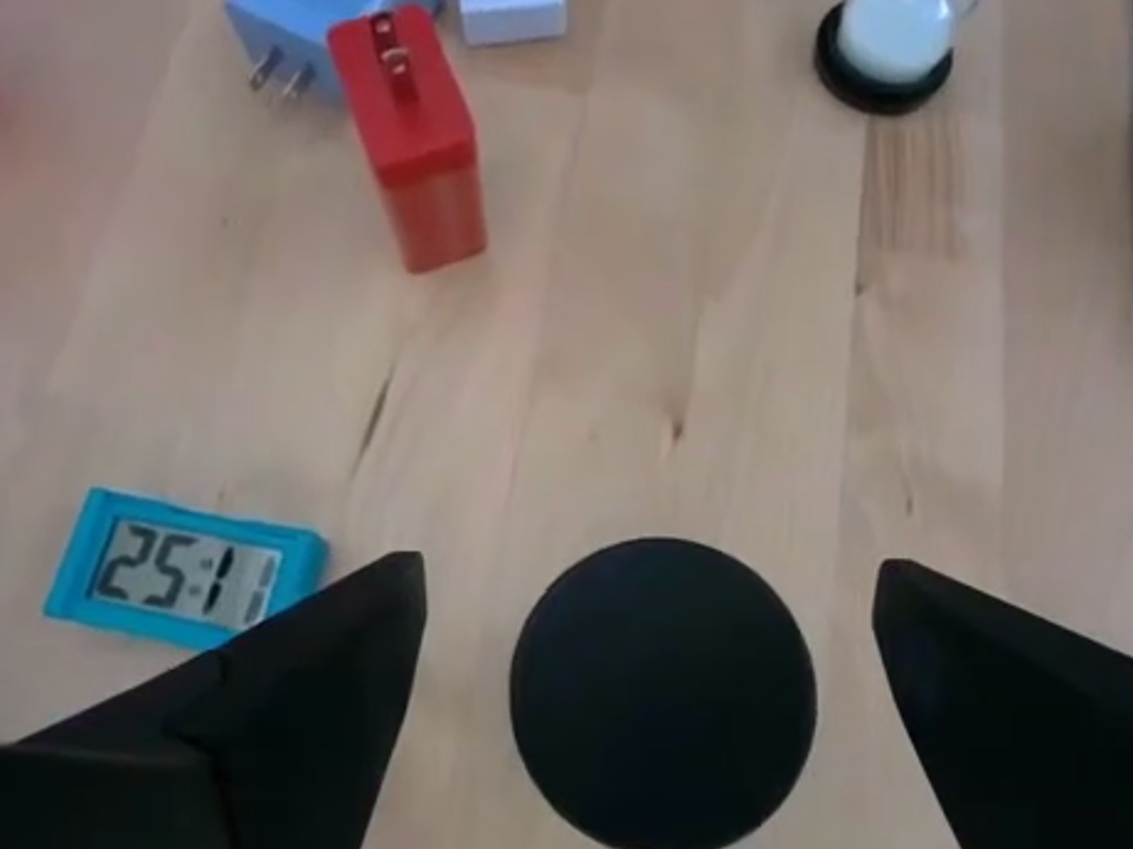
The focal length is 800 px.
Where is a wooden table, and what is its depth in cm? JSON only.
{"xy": [959, 370], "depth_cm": 24.4}
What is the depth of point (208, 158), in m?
0.258
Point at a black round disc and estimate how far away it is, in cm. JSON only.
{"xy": [666, 697], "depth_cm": 11.3}
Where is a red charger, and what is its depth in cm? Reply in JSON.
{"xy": [412, 136], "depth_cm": 19.7}
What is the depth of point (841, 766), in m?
0.210
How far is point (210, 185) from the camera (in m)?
0.255
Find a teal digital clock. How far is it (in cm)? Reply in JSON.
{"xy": [181, 567], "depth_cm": 20.8}
